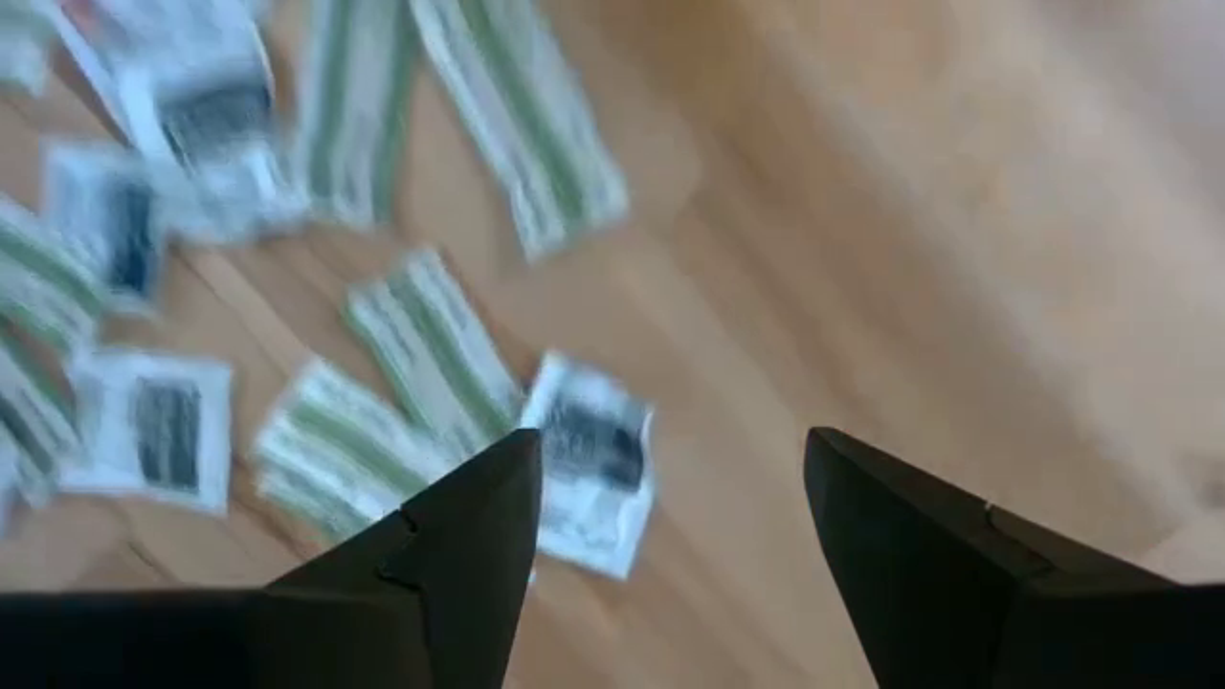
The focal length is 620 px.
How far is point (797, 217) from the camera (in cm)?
17.6
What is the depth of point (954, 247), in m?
0.174
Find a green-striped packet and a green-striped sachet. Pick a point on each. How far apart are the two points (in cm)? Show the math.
Green-striped packet: pixel (487, 37), depth: about 17.4 cm
Green-striped sachet: pixel (414, 322), depth: about 18.8 cm
Gap in the image plane: about 8.3 cm
Depth gap = 18.8 - 17.4 = 1.4 cm
Straight-line distance = sqrt(gap in the image plane^2 + depth gap^2) = sqrt(8.3^2 + 1.4^2) = 8.4 cm
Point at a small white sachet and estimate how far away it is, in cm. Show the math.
Location: (588, 418)
Edges: (555, 556), (613, 382)
Size in pixels = sqrt((613 - 555)^2 + (556 - 382)^2) = 183 px
True size: about 5.8 cm
Depth = focal length * true size / size in pixels = 620 * 5.8 / 183 = 19.7 cm
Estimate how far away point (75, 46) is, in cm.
18.3
